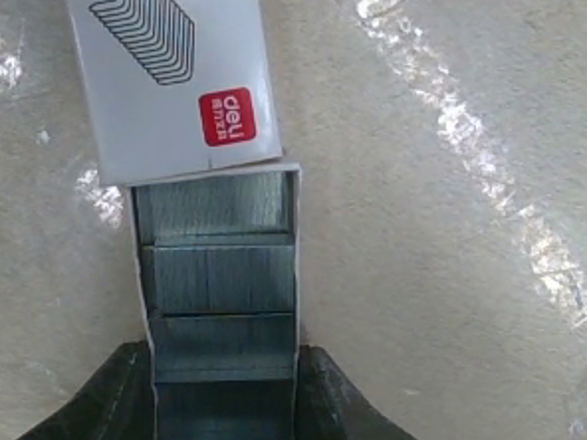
### The point at <2, 159> — depth?
Looks like 14.2 cm.

### Report the depth value at the point at <183, 165>.
Looks like 12.7 cm.

### Say the depth of the point at <274, 26>.
Around 14.0 cm.

### Determine whether the point at <363, 254> is positioned at a distance of less than 20 cm from the camera.
yes

### The point at <457, 407> from the point at <183, 165>, distance?
Roughly 7.5 cm in a straight line.

### The point at <494, 226> is less than 10 cm from camera, true?
no

### In this picture, how far from the camera is the point at <492, 26>?
About 14.2 cm.

